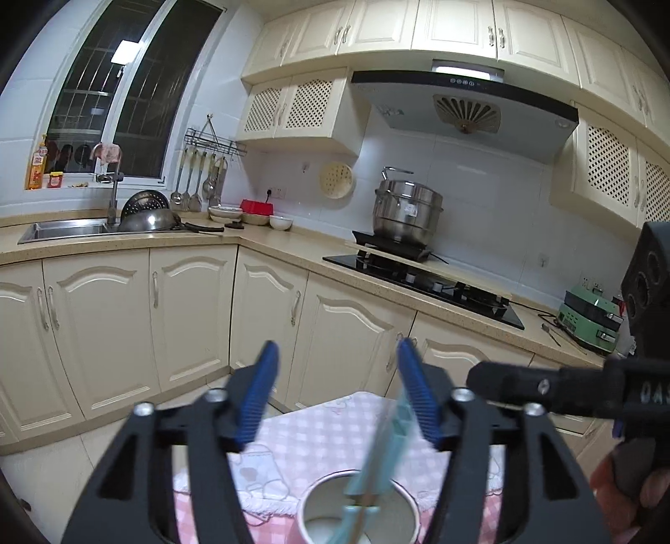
shallower of the surface at column 236, row 282 and the surface at column 220, row 397 - The surface at column 220, row 397
the surface at column 331, row 219 z-depth - 150.1 cm
depth at the surface at column 156, row 350 - 83.9 cm
camera range to the surface at column 515, row 301 - 104.2 cm
